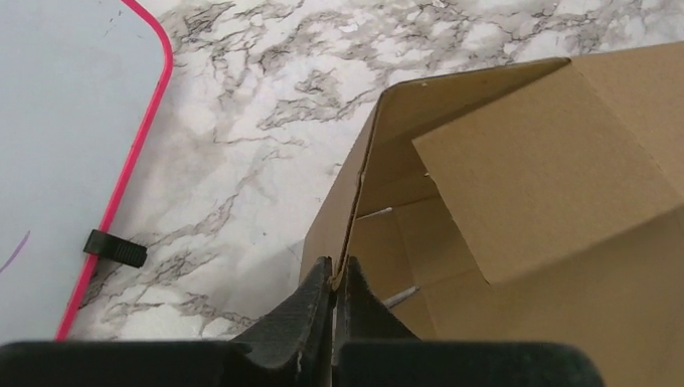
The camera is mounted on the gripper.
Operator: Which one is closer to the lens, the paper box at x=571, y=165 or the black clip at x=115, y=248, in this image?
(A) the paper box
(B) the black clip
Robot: (A)
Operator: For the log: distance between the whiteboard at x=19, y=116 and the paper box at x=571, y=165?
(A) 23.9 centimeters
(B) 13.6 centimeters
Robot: (A)
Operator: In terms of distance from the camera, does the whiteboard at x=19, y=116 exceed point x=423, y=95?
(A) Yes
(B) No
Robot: (A)
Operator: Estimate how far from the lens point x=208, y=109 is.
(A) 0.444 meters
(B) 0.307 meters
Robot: (B)
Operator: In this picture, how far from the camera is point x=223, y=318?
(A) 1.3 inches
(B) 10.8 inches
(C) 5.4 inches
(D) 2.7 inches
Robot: (B)
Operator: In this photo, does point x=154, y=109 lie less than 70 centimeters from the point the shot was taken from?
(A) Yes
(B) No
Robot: (A)
